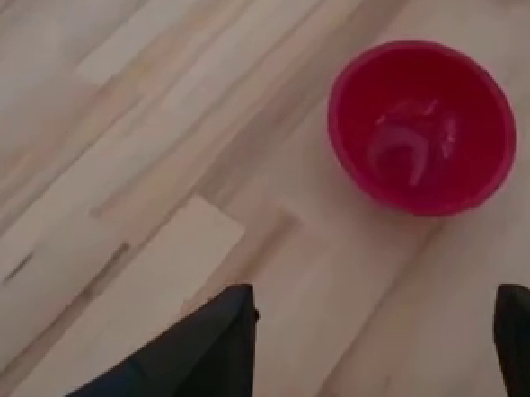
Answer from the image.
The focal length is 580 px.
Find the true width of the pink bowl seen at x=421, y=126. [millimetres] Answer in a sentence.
The pink bowl seen at x=421, y=126 measures 118 mm across.
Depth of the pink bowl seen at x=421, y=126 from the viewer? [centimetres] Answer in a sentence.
The pink bowl seen at x=421, y=126 lies at roughly 39.3 cm from the camera.
